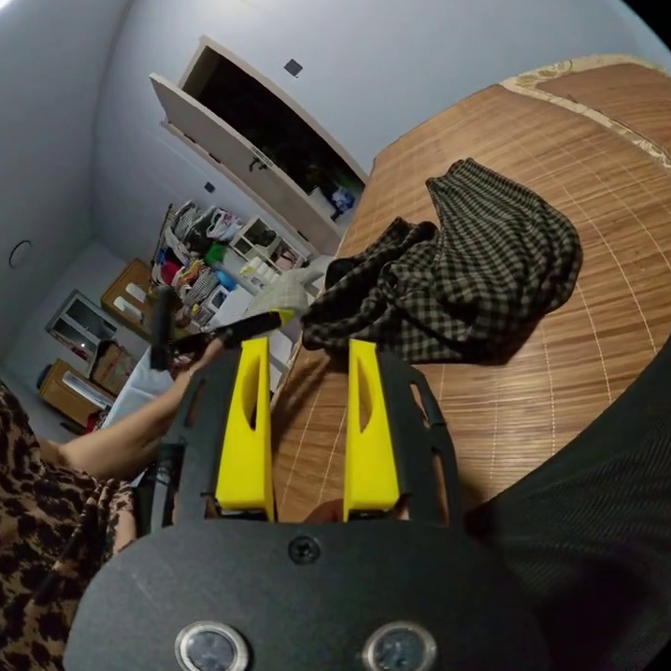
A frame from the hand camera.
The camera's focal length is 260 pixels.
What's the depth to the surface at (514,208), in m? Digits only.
0.35

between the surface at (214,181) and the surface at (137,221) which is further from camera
surface at (137,221)

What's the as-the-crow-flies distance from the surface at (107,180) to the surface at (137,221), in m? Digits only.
0.84

